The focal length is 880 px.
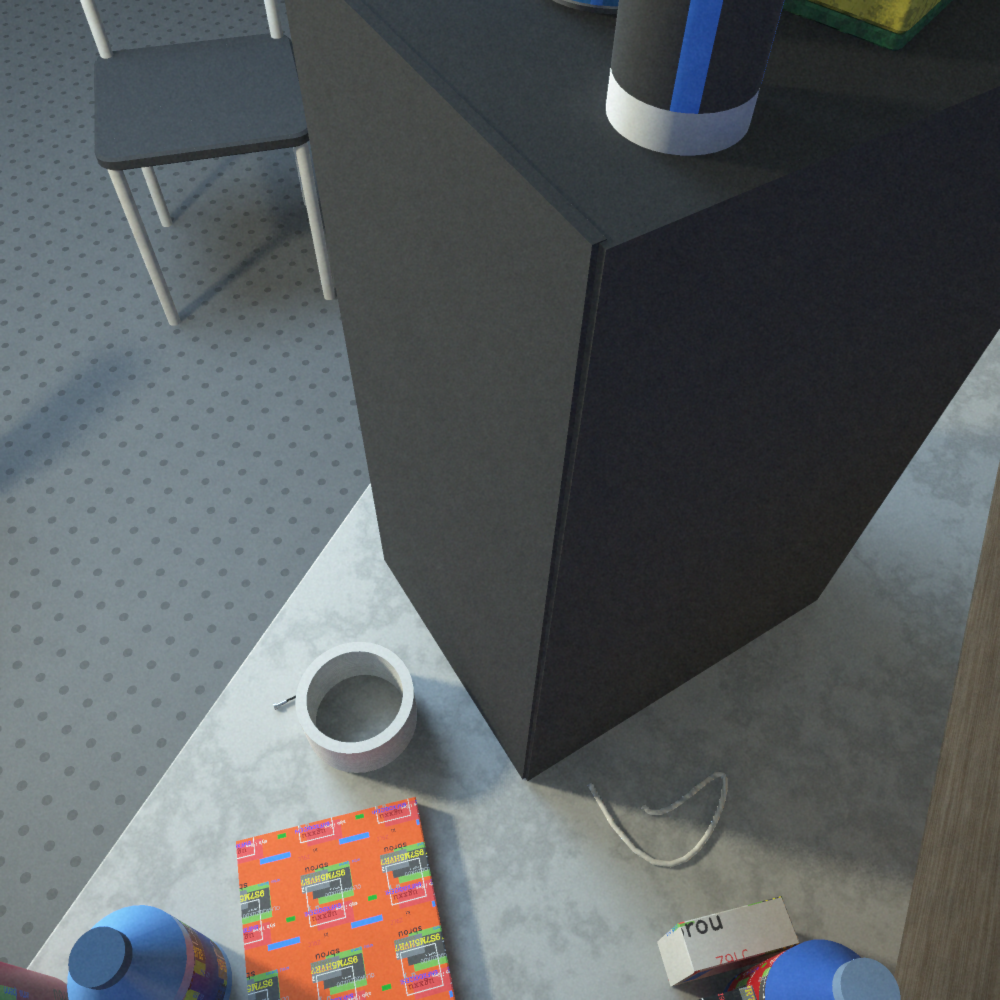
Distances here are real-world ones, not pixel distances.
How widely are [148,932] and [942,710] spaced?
631 mm

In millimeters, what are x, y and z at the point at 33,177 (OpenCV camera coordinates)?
(-1305, -902, 2453)

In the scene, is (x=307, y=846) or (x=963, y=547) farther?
(x=963, y=547)

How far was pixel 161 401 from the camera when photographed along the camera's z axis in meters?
2.002

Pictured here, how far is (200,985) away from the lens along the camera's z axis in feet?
1.813

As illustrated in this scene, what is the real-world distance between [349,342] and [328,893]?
1.300 ft

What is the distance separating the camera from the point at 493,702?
674 mm

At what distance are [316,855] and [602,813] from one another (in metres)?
0.222

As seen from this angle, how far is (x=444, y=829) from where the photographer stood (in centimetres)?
68.3

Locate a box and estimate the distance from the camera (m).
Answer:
[727,940], 0.568 m

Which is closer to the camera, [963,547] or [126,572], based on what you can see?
[963,547]

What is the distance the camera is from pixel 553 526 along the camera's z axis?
0.397 m

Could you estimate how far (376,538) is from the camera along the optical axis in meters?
0.833

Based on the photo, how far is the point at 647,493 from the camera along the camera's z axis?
0.415 metres

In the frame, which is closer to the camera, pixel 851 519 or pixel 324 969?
pixel 324 969

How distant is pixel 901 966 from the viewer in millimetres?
936

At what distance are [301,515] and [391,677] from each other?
1.149m

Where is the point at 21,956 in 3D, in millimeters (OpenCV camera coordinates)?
(-743, 709, 1363)
